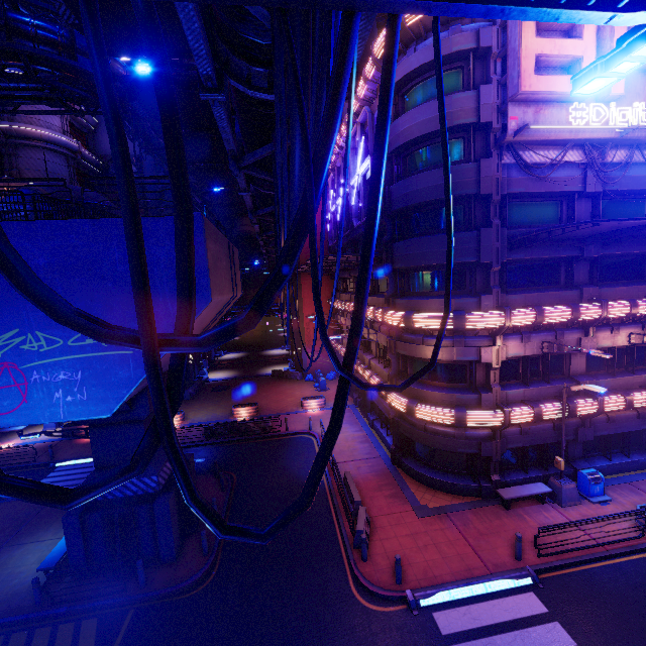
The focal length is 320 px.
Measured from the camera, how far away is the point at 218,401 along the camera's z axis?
32.8 metres

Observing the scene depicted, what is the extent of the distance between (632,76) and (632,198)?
5.53 m

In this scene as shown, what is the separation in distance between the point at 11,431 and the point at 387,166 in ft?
122

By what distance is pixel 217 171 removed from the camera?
2112 centimetres

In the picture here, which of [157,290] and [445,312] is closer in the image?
[445,312]

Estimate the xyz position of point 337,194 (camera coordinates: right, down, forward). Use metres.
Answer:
(1.31, -11.52, 28.91)

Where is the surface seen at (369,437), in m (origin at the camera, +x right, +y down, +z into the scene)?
(3.36, 8.21, 23.16)

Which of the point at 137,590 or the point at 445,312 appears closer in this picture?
the point at 445,312

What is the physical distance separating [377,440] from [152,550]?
1430cm

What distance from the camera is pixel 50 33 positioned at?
13.8 meters

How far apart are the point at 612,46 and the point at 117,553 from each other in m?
28.3

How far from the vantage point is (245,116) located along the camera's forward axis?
608 cm

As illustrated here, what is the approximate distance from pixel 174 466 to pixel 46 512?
75.4 ft

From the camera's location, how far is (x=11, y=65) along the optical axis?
14.6m

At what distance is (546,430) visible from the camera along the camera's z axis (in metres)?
16.4

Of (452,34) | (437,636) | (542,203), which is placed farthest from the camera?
(542,203)

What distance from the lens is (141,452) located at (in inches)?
68.1

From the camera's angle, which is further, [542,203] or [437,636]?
[542,203]

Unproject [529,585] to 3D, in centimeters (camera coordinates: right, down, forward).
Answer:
(749, 954, 1172)

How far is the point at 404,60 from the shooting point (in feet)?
50.3

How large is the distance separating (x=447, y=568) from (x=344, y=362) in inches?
585

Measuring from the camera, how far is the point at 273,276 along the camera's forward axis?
5.36 ft

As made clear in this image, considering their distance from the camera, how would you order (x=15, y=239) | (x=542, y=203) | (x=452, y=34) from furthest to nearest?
1. (x=542, y=203)
2. (x=452, y=34)
3. (x=15, y=239)
